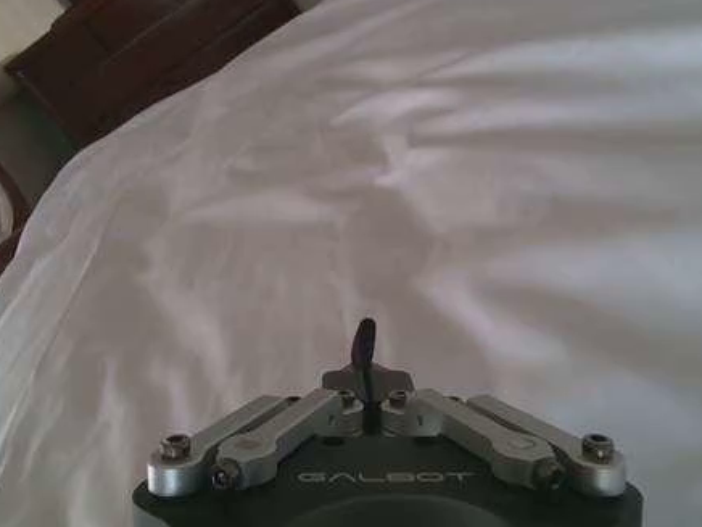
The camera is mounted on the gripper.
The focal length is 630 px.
Taking depth into account, the surface at (8, 455) and the surface at (139, 313) are 15.4 centimetres apart.
In camera coordinates, the surface at (8, 53) has a depth of 288.2 centimetres.
Comparing how far the surface at (8, 455) and the surface at (660, 521) are from the camera, the farther is the surface at (8, 455).
Measured from the camera, the surface at (119, 316) is 58.9 centimetres away.
The surface at (414, 92) lies at roughly 56.3 centimetres from the camera.
The estimated distance from the surface at (119, 316) to the surface at (414, 92) is 34.3 centimetres.
Ranking the surface at (139, 313) and the surface at (63, 513) by depth, the farther comes out as the surface at (139, 313).
The estimated distance from the surface at (63, 513) to the surface at (660, 521) is 35.7 centimetres.
